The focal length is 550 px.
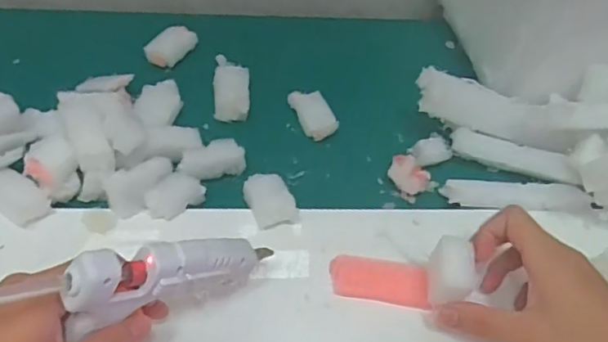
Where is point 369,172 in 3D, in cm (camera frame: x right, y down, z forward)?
(5.9, 0.1, 48.7)

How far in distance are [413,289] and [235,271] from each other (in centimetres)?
13.5

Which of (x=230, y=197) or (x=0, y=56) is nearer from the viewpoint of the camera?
(x=230, y=197)

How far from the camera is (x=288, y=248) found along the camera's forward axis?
0.42 meters

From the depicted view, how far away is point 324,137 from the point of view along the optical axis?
1.656 feet

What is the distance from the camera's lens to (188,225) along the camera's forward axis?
42.7 cm

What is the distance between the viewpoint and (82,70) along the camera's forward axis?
0.55 m

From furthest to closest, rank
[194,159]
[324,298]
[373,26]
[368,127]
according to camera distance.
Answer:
1. [373,26]
2. [368,127]
3. [194,159]
4. [324,298]

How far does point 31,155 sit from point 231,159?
15.5cm

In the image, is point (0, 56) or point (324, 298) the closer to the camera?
point (324, 298)

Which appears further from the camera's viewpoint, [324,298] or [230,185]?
[230,185]

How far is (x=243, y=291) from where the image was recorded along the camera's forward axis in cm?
39.8

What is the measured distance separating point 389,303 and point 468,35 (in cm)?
30.4

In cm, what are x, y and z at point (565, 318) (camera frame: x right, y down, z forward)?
(15.7, 8.9, 32.9)

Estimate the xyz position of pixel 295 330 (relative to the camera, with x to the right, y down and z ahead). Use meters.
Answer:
(-0.006, 0.111, 0.381)

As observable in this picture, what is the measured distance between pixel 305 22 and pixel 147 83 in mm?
209

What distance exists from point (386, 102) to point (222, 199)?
0.646ft

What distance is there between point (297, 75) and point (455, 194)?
20.3 cm

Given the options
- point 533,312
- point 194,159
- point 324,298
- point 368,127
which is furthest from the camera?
point 368,127

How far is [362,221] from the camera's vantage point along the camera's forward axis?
0.44 metres

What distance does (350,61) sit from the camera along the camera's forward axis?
582mm

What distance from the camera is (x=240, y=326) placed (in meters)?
0.38

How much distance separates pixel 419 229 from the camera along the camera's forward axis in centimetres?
44.2
